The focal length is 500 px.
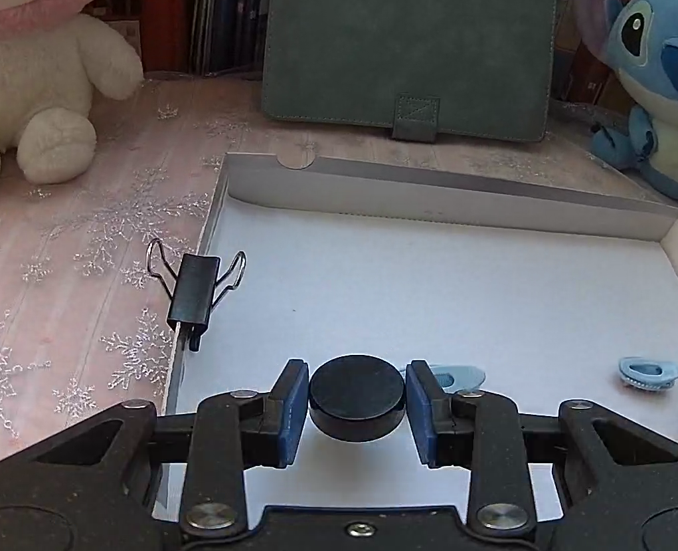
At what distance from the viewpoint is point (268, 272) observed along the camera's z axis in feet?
0.757

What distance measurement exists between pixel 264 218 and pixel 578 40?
12.93 inches

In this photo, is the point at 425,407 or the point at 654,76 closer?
the point at 425,407

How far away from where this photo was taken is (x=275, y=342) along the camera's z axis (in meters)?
0.206

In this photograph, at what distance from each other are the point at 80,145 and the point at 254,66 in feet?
0.554

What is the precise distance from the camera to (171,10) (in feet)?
1.026

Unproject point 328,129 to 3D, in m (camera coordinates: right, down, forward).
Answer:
(-0.008, -0.099, 0.327)

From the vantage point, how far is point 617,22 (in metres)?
0.309

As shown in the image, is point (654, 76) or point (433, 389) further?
point (654, 76)

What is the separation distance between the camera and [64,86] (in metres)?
0.246

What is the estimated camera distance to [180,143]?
29.0 cm

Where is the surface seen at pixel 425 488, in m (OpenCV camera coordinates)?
(0.032, 0.080, 0.173)

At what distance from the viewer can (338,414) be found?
0.145 metres

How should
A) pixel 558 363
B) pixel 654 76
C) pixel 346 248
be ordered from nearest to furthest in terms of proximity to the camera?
pixel 558 363
pixel 346 248
pixel 654 76

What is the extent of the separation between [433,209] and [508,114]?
5.03 inches

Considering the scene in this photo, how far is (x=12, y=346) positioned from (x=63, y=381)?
32 mm

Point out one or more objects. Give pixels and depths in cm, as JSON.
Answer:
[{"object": "white tray", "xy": [497, 299], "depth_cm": 24.1}]

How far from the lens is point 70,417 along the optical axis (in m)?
0.168
